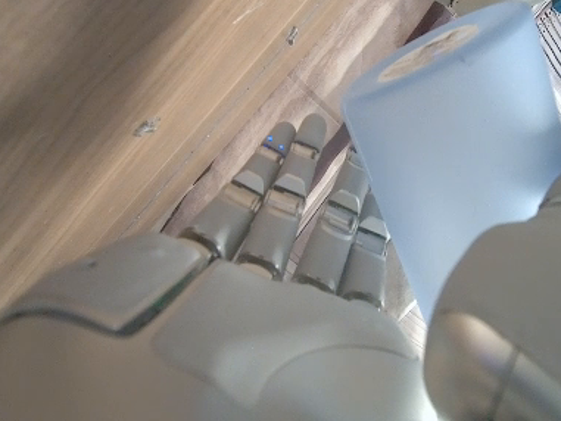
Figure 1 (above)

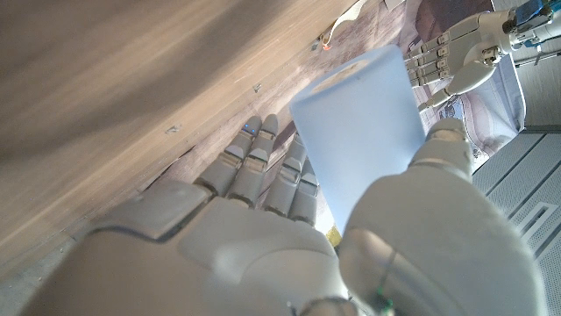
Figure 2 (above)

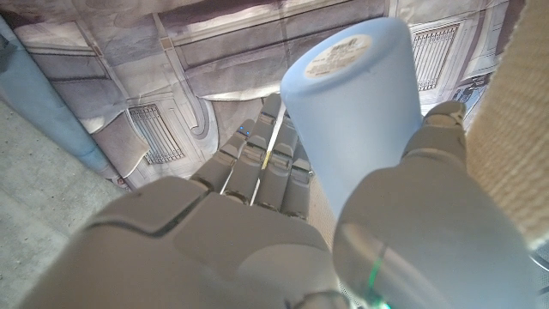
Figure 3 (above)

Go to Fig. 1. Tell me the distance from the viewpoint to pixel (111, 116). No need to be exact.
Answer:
7 inches.
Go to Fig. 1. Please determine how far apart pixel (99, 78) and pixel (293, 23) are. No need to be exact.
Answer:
11 inches.
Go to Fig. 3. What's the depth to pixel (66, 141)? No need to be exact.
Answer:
21 inches.
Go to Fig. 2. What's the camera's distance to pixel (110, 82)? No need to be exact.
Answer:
3 inches.
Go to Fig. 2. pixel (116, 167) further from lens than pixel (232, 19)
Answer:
Yes.
